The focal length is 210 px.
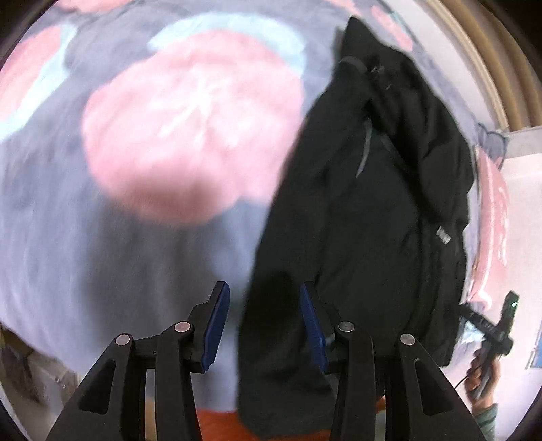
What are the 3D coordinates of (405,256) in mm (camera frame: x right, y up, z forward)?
(169, -31, 213)

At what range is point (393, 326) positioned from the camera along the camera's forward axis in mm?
197

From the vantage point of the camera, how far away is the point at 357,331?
0.235 ft

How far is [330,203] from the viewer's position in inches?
6.22

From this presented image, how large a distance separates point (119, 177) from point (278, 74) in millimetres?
174

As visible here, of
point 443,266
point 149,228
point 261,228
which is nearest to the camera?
point 149,228

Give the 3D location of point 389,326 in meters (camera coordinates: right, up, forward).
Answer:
(0.141, -0.109, 0.193)

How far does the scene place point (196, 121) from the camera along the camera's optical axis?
138mm

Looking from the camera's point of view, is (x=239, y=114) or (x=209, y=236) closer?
(x=209, y=236)

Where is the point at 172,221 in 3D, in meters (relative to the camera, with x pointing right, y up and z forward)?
(-0.059, 0.006, 0.122)

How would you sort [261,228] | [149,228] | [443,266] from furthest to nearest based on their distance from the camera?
1. [443,266]
2. [261,228]
3. [149,228]

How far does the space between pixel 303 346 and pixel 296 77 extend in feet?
0.804

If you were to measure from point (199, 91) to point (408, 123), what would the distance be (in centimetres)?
21.1

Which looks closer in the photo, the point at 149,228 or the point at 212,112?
the point at 149,228

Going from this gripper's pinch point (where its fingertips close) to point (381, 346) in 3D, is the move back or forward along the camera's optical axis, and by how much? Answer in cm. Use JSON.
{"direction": "back", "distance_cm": 6.5}

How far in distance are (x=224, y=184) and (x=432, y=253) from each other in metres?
0.313

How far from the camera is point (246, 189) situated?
142 millimetres

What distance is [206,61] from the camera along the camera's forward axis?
0.465 ft

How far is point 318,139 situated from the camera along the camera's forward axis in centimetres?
15.4

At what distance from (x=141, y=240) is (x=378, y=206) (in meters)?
0.210

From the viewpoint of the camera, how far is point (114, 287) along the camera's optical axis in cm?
10.2

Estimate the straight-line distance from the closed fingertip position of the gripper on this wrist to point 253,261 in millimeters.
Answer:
18

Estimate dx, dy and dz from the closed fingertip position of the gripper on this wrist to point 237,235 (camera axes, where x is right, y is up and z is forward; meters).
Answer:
(-0.019, 0.032, 0.002)

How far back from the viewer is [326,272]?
15.4 centimetres

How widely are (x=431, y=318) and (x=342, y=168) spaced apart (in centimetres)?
30.1

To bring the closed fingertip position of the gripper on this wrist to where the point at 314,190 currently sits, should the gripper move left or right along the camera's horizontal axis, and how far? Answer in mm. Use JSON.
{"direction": "right", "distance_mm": 36}

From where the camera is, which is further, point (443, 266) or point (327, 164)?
point (443, 266)
